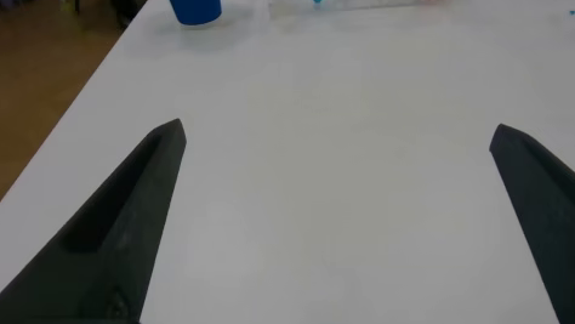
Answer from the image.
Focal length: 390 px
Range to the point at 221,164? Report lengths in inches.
Roughly 12.7 in.

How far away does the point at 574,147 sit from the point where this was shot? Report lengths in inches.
Somewhere near 11.6 in.

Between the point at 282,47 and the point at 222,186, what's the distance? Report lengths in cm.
My estimate is 21.3 cm.

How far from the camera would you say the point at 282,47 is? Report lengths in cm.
Its depth is about 44.9 cm.

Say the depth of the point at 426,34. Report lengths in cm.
It's about 44.2 cm away.

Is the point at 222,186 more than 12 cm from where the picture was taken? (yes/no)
Yes.

